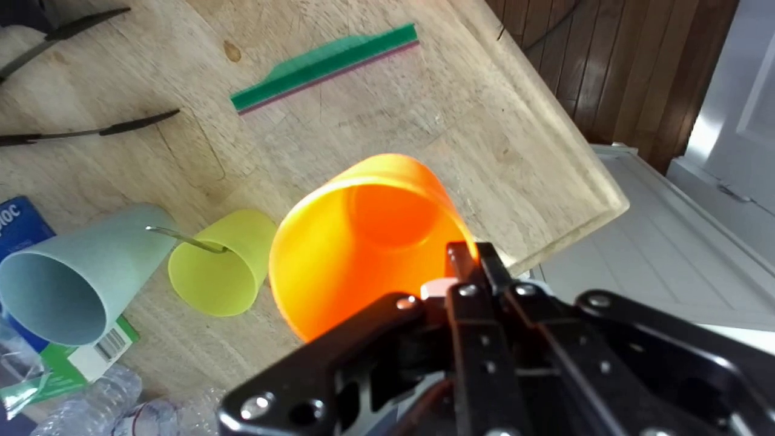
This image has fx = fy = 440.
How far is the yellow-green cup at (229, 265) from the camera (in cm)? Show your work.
Actual size ≈ 7.3 cm
Opposite edges: (206, 228), (254, 303)
Apparent size = √((254 - 206)² + (303 - 228)²) = 89 px
Depth = focal length · actual size / apparent size = 440 · 7.3 / 89 = 36.1 cm
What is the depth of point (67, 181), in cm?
44.6
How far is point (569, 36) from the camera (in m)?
1.165
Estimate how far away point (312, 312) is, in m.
0.186
